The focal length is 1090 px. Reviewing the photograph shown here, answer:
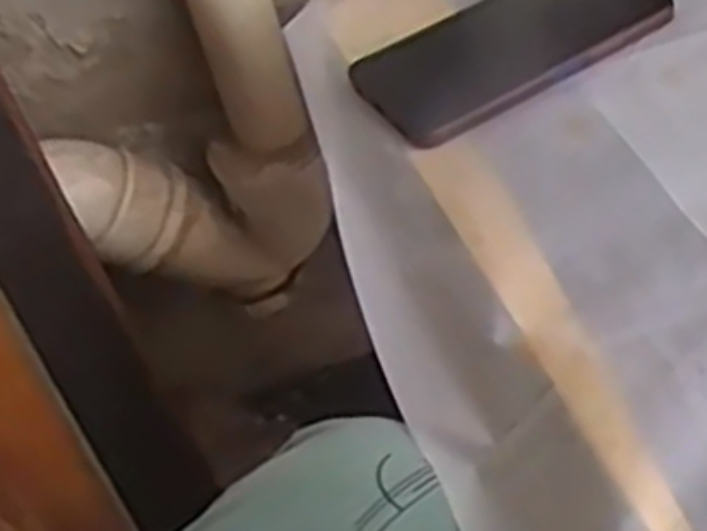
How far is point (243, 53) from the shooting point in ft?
2.370

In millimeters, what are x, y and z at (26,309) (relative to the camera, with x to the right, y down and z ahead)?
(-192, 27, 753)

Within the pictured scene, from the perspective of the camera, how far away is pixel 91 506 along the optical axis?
0.810m

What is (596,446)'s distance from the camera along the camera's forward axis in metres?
0.395

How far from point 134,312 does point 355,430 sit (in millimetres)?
443

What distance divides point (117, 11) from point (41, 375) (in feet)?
0.766

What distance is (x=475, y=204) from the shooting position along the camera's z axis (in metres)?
0.507

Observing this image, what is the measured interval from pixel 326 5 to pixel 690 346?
1.039 feet

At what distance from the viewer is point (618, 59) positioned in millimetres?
554

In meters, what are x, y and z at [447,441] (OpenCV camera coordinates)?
(0.040, 0.072, 0.453)

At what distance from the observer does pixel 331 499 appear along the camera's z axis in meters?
0.431

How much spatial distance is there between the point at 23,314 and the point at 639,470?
47.6cm

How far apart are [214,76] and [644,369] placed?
42.0 cm

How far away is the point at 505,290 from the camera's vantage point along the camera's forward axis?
46.2 centimetres

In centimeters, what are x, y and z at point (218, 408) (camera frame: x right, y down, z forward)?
(-10.4, 12.0, 98.0)

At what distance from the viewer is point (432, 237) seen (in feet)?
1.663

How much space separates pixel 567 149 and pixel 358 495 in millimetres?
193

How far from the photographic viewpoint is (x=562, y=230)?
48.0 centimetres
